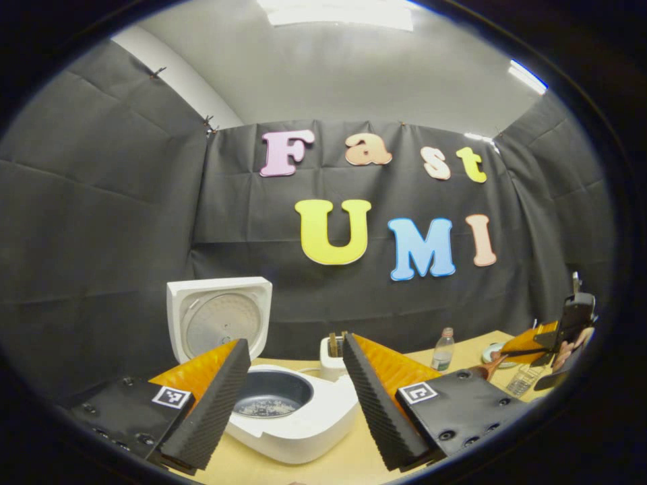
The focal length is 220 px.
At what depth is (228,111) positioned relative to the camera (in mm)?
2298

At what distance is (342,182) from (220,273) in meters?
0.778

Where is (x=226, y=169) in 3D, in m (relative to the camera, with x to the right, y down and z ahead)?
(-0.532, -0.473, 1.051)

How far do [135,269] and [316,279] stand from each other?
2.496ft

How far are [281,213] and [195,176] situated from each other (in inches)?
22.23

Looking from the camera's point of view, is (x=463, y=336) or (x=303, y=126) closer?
(x=463, y=336)

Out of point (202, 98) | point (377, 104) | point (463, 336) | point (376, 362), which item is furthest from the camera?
point (377, 104)

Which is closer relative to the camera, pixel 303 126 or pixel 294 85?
pixel 303 126

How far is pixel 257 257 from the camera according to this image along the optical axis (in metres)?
0.934

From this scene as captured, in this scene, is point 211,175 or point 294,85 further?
point 294,85

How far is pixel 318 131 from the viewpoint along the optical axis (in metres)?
1.127

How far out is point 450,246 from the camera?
0.963m

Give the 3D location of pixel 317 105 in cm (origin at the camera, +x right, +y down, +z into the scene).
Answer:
(-0.7, -214.4, 240.4)

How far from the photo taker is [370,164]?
1.058 metres

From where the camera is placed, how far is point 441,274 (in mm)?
949

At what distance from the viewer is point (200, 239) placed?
0.942m

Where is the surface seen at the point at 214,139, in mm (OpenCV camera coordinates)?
(-678, -776, 1114)

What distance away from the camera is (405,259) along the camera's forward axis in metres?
0.949

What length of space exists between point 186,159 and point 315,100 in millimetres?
2282

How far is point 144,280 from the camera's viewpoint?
2.003 ft

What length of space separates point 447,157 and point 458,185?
0.721 ft

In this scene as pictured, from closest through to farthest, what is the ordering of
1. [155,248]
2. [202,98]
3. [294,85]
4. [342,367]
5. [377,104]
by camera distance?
[342,367] → [155,248] → [202,98] → [294,85] → [377,104]

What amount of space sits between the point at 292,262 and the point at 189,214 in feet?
1.979
